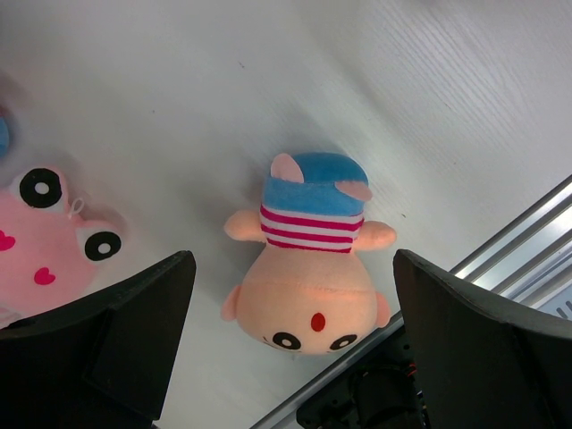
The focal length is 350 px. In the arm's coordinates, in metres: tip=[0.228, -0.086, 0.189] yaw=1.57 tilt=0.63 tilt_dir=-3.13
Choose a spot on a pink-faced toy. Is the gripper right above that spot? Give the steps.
Pink-faced toy: pixel (52, 250)
Where the gripper would land: (296, 206)
Error right in the picture ≈ -0.192 m
Error up in the picture ≈ -0.035 m
Picture right, in the arm's axes = (cos(yaw), sin(yaw)) = (cos(1.57), sin(1.57)) = (0.001, 1.000)
Picture up, in the arm's axes = (-sin(yaw), cos(yaw)) = (-1.000, 0.001)
Move = error right × picture right + error up × picture up = -0.192 × (0.001, 1.000) + (-0.035) × (-1.000, 0.001) = (0.035, -0.192) m
Goal = tip + move = (0.228, -0.086) + (0.035, -0.192) = (0.263, -0.278) m
Distance to move = √(0.035² + (-0.192)²) = 0.195 m
Lined up (within 0.02 m)? 0.195 ≥ 0.02, so no
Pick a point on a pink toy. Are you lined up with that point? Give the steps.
Pink toy: pixel (307, 298)
Where the gripper would land: (296, 206)
Error right in the picture ≈ 0.007 m
Error up in the picture ≈ -0.064 m
Picture right, in the arm's axes = (cos(yaw), sin(yaw)) = (cos(1.57), sin(1.57)) = (0.001, 1.000)
Picture up, in the arm's axes = (-sin(yaw), cos(yaw)) = (-1.000, 0.001)
Move = error right × picture right + error up × picture up = 0.007 × (0.001, 1.000) + (-0.064) × (-1.000, 0.001) = (0.064, 0.007) m
Goal = tip + move = (0.228, -0.086) + (0.064, 0.007) = (0.292, -0.079) m
Distance to move = √(0.064² + 0.007²) = 0.064 m
Lined up (within 0.02 m)? 0.064 ≥ 0.02, so no
